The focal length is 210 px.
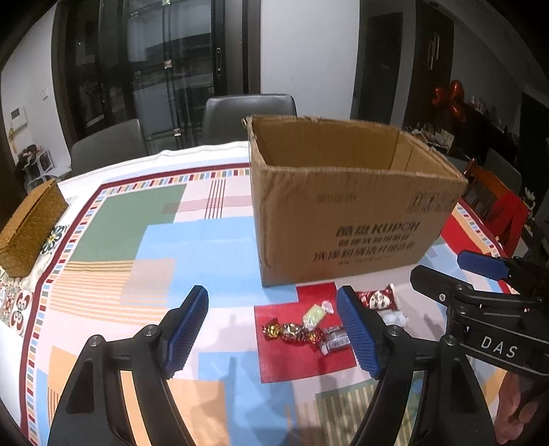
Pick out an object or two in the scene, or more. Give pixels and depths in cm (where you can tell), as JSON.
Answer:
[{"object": "small candies", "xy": [295, 331], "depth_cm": 18.3}, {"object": "loud patchwork tablecloth", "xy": [137, 213], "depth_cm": 33.9}, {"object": "red snack packet", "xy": [377, 298], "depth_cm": 20.5}, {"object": "woven basket", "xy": [28, 228]}, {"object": "open cardboard box", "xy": [350, 213], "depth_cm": 16.4}]

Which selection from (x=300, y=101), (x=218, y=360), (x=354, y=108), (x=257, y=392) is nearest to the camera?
(x=257, y=392)

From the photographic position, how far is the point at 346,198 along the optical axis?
0.152 m

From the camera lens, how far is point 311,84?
1.024 metres

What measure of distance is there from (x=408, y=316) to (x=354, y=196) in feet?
0.565

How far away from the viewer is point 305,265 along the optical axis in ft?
0.692

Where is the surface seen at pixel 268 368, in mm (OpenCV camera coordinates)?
(-3, 130, 171)

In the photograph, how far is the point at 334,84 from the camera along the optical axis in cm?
102.5

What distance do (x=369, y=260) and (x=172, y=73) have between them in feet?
4.845

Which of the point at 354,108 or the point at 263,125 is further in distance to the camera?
the point at 354,108

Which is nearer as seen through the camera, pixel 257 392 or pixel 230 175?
pixel 257 392

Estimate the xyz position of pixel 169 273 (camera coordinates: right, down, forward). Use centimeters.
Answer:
(-13.2, 5.3, 24.7)

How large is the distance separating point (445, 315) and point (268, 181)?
281 mm

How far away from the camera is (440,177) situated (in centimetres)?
14.4

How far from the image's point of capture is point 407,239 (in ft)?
0.669

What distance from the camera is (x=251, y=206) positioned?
34.8cm

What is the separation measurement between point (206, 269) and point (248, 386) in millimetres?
149

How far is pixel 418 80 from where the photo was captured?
1.445 m
